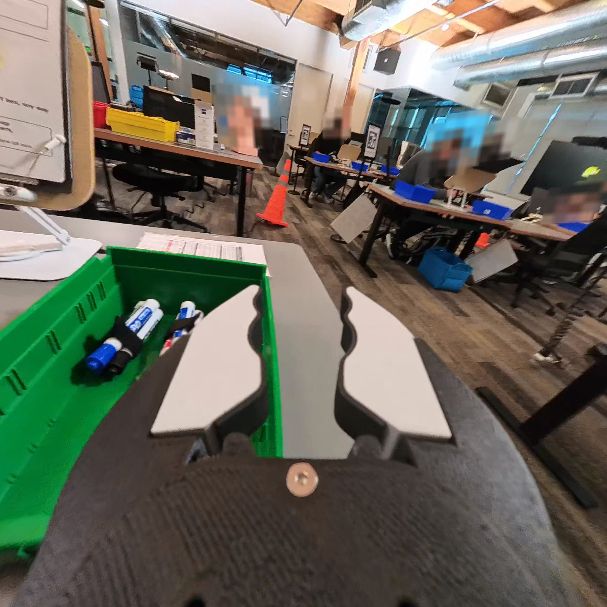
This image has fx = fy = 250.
sensor-to-point x=183, y=236 distance: 0.6 m
point x=530, y=333 depth: 2.2 m
point x=585, y=490 z-depth: 1.0 m
lens-to-point x=519, y=270 distance: 2.7 m
